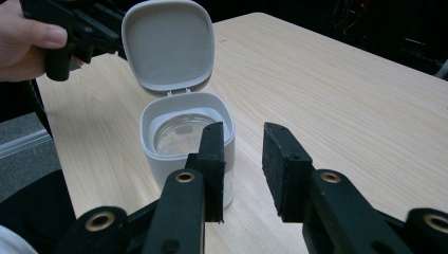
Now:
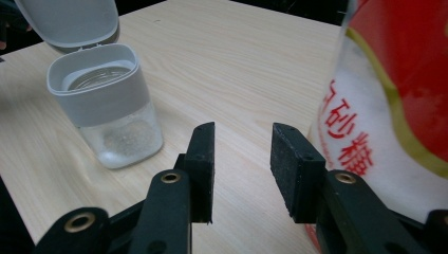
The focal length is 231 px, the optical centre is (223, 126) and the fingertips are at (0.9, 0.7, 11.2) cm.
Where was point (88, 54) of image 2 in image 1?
[177, 99]
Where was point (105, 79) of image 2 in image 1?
[187, 124]
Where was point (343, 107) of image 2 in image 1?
out of view
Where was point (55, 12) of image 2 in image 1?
[154, 55]
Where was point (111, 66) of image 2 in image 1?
[197, 113]
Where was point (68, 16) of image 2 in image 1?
[165, 60]
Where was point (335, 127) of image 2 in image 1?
out of view
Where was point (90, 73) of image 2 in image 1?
[175, 118]
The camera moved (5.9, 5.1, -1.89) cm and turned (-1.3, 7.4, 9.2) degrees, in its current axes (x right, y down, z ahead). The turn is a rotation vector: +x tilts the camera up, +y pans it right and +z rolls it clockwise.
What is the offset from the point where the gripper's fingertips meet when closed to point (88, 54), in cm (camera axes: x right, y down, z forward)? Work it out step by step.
Same point in image 1: (177, 99)
Lens distortion: small
With the camera's turn undone = (177, 99) rotated by (1.3, -7.4, -9.2) degrees = (141, 103)
Disparity in x = 141 - 88 = 53 px
Pixels from centre = 141 - 223 = -82 px
Depth = (focal length * move right - pixels from centre * move ahead) / disparity = (231 * 5.9 - (-82) * (-1.89)) / 53 = (1362.9 - 154.98) / 53 = 1207.92 / 53 = 22.8 cm
Right of the camera ≈ -13.5 cm
Down from the camera ≈ -7.2 cm
From the fingertips = (right, down, depth) - fingertips = (-13.5, -7.2, 22.8) - (0.9, 0.7, 11.2) = (-14.4, -7.9, 11.6) cm
If I closed now, would that point be between the fingertips? no
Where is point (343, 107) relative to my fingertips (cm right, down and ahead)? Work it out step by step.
Same point in image 1: out of view, so can't triangulate
Depth ≈ 13.1 cm
Right of the camera = (x - centre x) * depth / focal length = (343 - 223) * 13.1 / 231 = 6.8 cm
Down from the camera = (y - centre y) * depth / focal length = (107 - 126) * 13.1 / 231 = -1.1 cm
From the fingertips = (right, down, depth) - fingertips = (6.8, -1.1, 13.1) - (0.9, 0.7, 11.2) = (5.9, -1.8, 1.9) cm
If I closed now, would that point be between the fingertips? no
